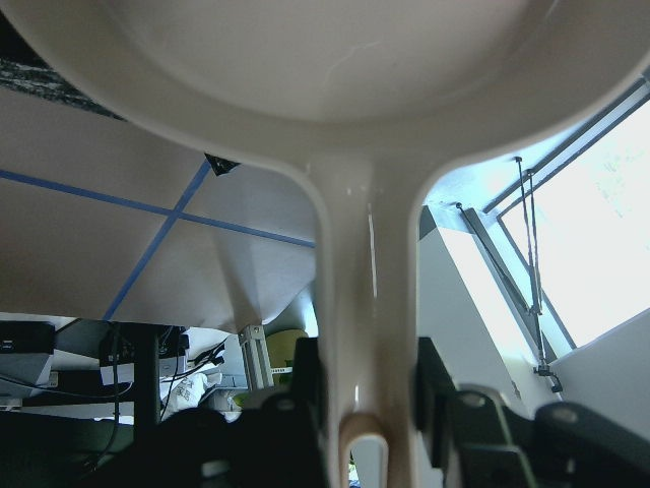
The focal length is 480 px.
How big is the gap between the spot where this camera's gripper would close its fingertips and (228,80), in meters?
0.12

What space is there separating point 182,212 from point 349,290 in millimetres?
379

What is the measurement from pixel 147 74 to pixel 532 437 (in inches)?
6.52

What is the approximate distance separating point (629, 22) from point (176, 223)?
1.432 feet

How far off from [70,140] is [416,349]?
36.8 centimetres

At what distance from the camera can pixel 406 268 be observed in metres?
0.14

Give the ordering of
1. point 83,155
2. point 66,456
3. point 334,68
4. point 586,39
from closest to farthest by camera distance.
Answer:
1. point 586,39
2. point 334,68
3. point 83,155
4. point 66,456

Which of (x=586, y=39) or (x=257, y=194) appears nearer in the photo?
(x=586, y=39)

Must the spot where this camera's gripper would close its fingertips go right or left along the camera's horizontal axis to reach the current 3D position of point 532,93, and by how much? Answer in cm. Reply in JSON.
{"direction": "right", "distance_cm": 6.1}

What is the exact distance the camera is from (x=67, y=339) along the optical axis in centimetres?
69.5

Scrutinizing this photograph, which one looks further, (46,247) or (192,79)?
(46,247)

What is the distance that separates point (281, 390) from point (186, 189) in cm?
38.7

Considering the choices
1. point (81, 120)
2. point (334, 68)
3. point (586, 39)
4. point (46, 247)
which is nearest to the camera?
point (586, 39)

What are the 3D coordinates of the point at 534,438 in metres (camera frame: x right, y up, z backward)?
(0.043, -0.042, -0.102)

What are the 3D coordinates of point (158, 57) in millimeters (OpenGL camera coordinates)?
(-66, 70, -180)

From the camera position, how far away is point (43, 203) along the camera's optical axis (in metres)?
0.43

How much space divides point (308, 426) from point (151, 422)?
0.63 metres

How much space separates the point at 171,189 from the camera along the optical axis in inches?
18.16

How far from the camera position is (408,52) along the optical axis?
0.20 meters

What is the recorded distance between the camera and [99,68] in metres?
0.15

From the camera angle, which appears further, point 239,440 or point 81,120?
point 81,120

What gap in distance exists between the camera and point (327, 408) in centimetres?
14.1

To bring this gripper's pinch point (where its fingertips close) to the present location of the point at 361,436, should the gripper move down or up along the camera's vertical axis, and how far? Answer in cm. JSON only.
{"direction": "down", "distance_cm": 2.0}

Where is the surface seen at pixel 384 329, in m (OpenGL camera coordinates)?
(0.016, -0.027, -0.147)

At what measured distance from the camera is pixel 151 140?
413mm

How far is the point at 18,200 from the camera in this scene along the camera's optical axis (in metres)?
0.42

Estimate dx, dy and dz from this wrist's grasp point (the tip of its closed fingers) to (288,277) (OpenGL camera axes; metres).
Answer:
(-0.072, -0.008, -0.488)
